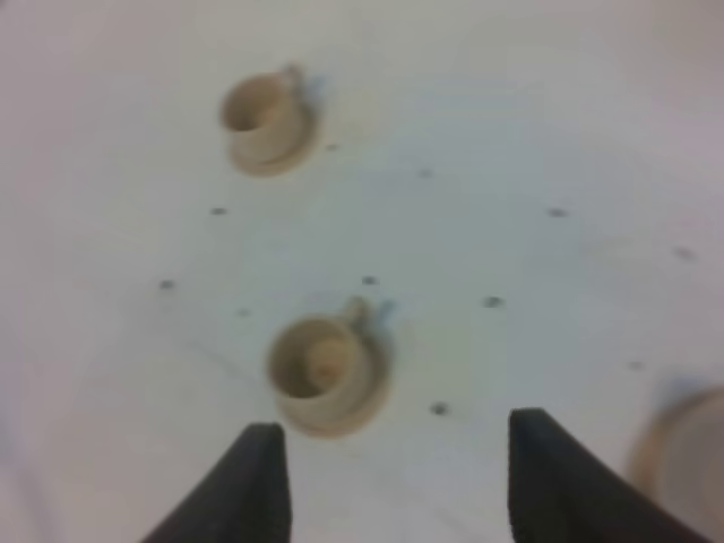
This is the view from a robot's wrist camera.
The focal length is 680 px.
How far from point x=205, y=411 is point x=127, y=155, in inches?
~9.3 inches
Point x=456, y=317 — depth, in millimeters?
~412 millimeters
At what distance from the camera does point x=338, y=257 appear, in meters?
~0.453 meters
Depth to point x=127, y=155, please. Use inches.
~21.6 inches
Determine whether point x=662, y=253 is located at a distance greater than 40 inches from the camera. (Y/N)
N
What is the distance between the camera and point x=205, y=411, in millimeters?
~424 millimeters
